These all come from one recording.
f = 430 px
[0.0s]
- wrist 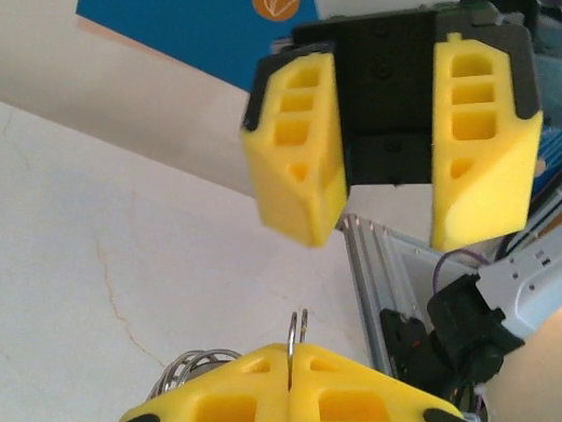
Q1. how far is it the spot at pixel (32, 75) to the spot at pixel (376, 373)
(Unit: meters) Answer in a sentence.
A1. It's about 0.681 m.

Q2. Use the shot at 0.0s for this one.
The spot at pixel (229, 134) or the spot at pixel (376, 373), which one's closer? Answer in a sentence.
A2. The spot at pixel (376, 373) is closer to the camera.

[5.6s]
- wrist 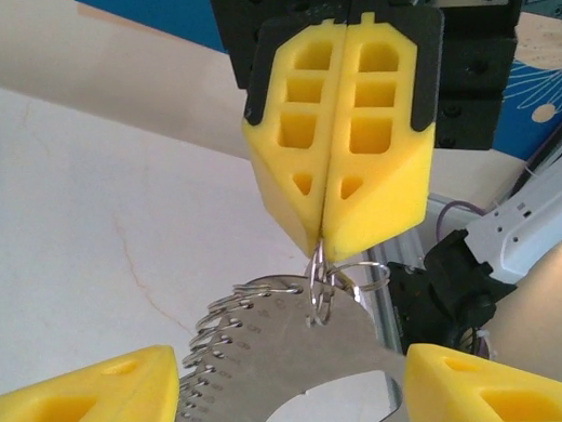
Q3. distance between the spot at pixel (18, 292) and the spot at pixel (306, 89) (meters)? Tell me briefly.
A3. Looks like 0.398 m.

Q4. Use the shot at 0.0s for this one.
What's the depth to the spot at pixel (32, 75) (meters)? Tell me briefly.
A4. Somewhere near 0.602 m.

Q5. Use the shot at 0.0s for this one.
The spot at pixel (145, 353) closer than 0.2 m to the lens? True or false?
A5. false

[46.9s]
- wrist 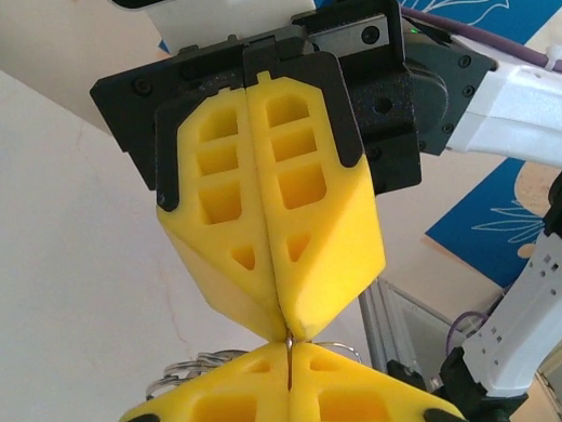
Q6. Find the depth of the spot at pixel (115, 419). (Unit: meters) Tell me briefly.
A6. Close to 0.337 m.

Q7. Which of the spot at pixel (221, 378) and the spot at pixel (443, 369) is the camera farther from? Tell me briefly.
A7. Looks like the spot at pixel (443, 369).

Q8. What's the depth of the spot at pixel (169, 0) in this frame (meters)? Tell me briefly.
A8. 0.123 m from the camera.

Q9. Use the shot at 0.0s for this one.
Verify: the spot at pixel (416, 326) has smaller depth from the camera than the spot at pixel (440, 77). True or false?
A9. false

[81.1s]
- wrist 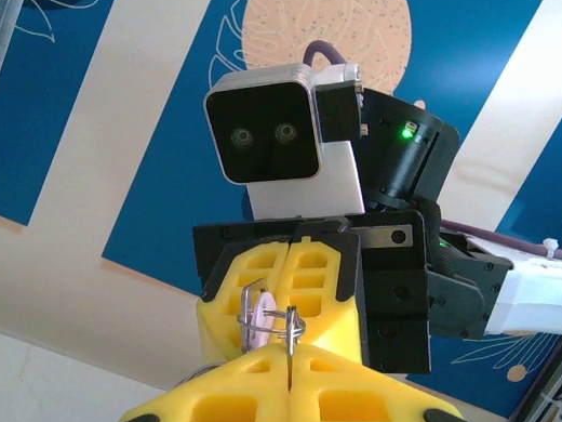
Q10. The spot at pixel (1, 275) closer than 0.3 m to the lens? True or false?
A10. false

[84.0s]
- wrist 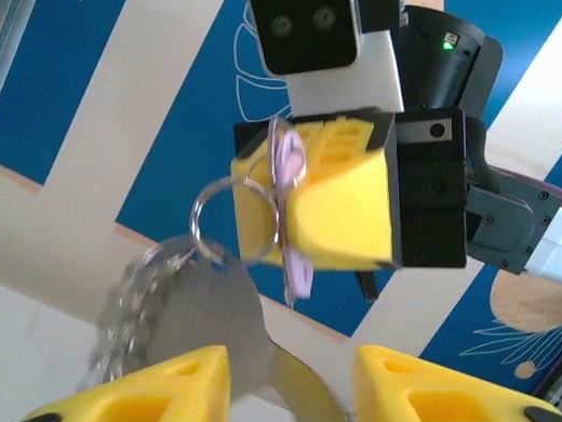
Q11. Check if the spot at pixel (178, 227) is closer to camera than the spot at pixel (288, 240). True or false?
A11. false

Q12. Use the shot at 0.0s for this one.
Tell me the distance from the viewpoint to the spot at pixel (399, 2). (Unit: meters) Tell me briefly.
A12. Around 0.160 m.

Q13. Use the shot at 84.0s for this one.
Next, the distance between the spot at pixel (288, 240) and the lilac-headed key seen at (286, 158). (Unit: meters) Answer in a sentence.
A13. The distance is about 0.022 m.

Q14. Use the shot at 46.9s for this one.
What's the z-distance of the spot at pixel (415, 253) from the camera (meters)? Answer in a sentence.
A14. It's about 0.804 m away.

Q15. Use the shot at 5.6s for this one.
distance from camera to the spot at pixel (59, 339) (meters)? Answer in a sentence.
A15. Its depth is about 0.385 m.

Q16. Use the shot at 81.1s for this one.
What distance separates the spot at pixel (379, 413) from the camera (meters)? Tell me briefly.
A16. Close to 0.070 m.

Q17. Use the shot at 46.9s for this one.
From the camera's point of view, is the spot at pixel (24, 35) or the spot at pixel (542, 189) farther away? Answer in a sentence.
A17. The spot at pixel (542, 189) is farther.

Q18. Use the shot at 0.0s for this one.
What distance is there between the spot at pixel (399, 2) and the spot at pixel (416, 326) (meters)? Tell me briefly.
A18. Somewhere around 0.504 m.

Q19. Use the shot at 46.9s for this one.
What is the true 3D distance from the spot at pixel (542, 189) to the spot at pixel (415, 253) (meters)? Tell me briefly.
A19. Straight line: 0.242 m.

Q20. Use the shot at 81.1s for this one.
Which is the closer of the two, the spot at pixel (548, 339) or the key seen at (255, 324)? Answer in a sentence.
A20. The key seen at (255, 324) sits closer.

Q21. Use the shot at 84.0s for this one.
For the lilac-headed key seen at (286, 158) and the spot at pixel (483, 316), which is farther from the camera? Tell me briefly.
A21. Probably the spot at pixel (483, 316).

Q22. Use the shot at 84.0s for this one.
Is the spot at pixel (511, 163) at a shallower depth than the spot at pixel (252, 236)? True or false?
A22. false

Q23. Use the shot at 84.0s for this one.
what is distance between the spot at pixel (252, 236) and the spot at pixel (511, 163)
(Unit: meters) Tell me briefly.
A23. Close to 0.634 m.

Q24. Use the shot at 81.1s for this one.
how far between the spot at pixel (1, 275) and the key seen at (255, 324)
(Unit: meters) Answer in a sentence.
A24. It's about 0.667 m.

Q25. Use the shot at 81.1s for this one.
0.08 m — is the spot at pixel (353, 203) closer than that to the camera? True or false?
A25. false

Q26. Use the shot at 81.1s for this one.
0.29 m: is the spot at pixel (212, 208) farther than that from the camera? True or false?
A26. true

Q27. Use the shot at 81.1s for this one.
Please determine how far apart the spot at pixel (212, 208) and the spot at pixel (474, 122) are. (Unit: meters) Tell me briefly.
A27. ~0.417 m

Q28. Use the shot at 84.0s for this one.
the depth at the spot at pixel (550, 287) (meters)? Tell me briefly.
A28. Roughly 0.706 m from the viewpoint.

